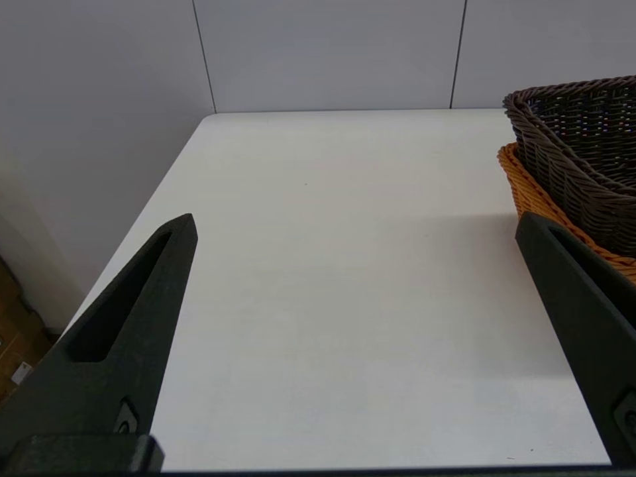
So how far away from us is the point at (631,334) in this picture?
7.5 cm.
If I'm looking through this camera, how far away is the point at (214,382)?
33.0 cm.
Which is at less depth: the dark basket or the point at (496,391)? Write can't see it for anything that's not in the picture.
The point at (496,391).
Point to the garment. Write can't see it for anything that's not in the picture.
can't see it
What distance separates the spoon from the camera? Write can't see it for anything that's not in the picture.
can't see it
